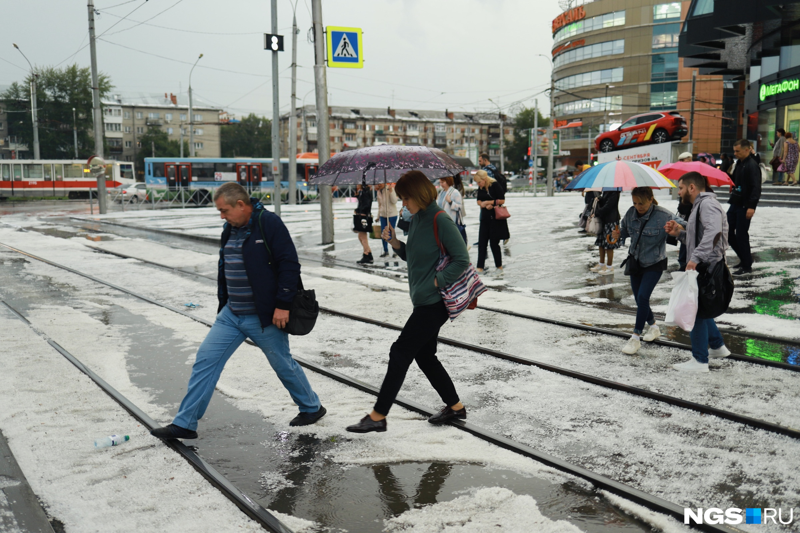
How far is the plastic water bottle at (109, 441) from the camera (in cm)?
413.7
